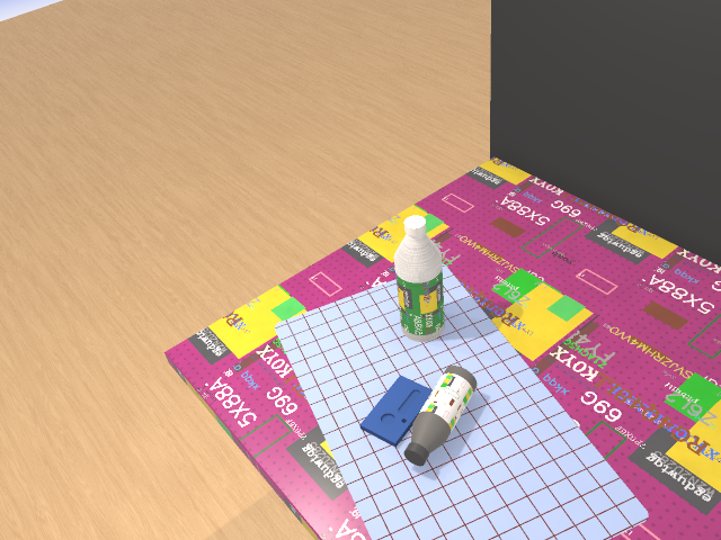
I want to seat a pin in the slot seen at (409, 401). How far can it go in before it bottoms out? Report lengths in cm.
0.3
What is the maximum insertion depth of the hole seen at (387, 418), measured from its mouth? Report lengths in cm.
0.5
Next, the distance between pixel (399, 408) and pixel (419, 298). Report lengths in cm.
16.0
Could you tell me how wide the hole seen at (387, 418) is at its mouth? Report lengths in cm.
2.0
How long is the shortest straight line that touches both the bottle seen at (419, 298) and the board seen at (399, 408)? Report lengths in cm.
7.7
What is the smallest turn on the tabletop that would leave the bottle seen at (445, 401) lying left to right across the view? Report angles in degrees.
60
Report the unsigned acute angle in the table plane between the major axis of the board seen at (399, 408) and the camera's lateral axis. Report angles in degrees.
54
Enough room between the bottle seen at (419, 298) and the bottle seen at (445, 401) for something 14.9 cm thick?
No.
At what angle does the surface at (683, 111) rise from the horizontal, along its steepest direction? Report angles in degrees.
90
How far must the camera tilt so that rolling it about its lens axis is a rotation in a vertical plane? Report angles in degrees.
41
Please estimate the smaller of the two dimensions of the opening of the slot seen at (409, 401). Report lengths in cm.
1.2
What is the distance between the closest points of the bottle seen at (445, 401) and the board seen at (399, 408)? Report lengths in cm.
0.8
